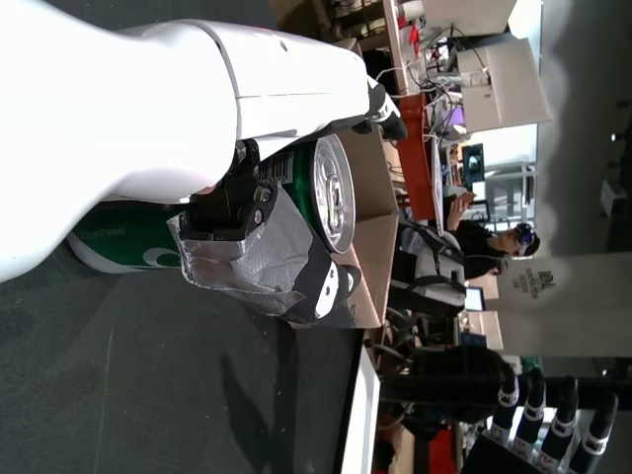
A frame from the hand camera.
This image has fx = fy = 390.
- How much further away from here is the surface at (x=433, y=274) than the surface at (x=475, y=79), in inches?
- Close to 12.4 inches.
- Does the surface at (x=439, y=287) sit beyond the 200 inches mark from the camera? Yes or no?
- no
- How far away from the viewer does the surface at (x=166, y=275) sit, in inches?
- Approximately 9.4 inches.
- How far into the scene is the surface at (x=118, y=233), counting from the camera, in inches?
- It's roughly 6.7 inches from the lens.
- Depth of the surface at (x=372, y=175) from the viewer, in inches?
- Close to 18.9 inches.
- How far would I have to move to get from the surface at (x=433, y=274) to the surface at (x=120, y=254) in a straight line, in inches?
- Straight line: 78.8 inches.
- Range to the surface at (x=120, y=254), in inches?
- I'd say 6.9 inches.
